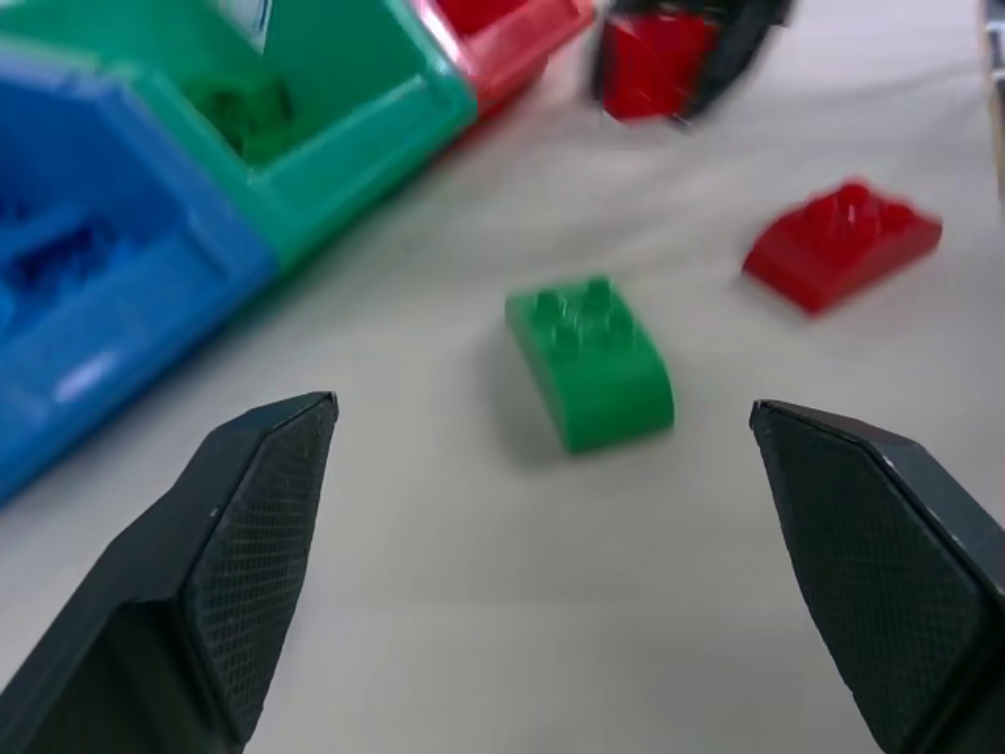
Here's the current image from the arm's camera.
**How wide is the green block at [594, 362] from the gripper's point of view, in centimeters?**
approximately 3.2 centimeters

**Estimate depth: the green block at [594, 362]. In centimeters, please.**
approximately 16.3 centimeters

